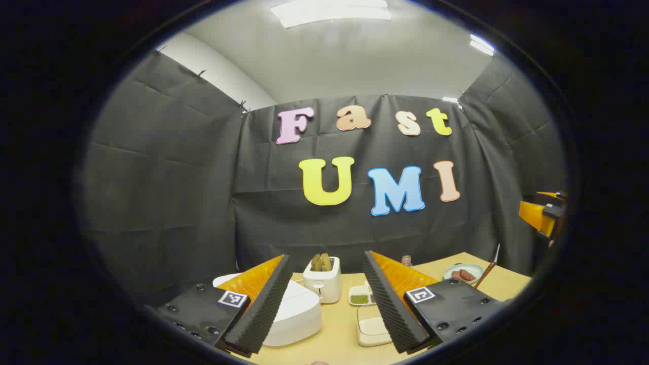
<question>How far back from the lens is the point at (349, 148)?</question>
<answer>102.6 cm.</answer>
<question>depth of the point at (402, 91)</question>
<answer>219.4 cm.</answer>
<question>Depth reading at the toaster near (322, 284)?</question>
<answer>50.1 cm.</answer>
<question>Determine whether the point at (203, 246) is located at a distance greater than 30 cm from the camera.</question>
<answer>Yes.</answer>
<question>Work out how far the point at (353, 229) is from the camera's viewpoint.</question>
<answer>89.9 cm.</answer>
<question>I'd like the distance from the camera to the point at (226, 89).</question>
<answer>164.2 cm.</answer>
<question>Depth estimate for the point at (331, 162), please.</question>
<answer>102.0 cm.</answer>
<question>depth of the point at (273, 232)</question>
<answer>96.0 cm.</answer>
